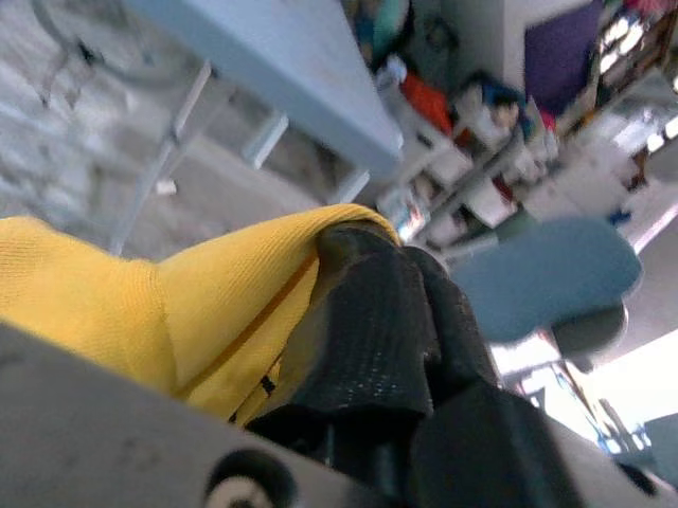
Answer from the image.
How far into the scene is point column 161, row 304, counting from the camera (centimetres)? 9.3
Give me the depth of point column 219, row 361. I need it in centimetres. 10.0
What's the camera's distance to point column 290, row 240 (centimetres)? 9.0
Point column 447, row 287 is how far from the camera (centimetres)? 8.6
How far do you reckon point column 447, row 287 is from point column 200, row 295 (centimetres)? 5.3
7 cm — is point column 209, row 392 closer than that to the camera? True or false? false
